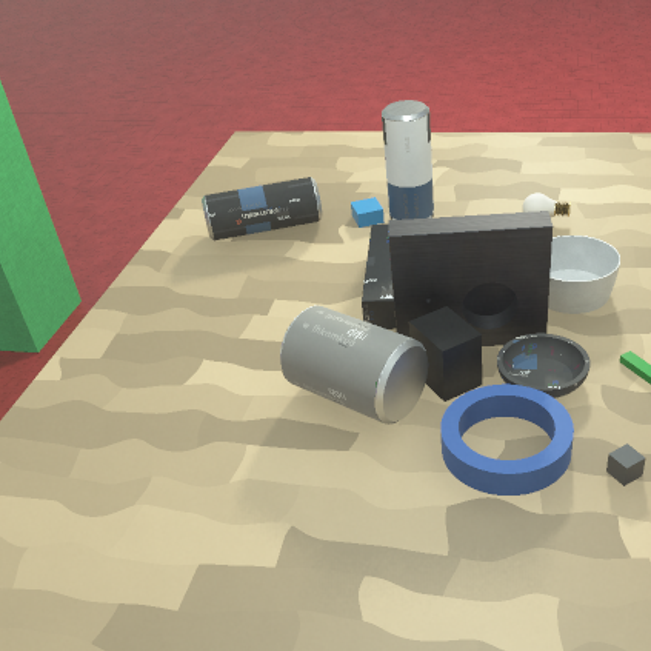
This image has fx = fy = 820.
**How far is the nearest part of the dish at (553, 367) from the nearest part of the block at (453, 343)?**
about 1.4 cm

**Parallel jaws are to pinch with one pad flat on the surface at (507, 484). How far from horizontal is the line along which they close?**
about 0°

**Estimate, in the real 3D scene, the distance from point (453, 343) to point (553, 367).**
about 10.8 cm

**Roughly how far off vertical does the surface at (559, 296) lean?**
about 10°

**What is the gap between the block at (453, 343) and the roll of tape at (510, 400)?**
about 2.4 cm

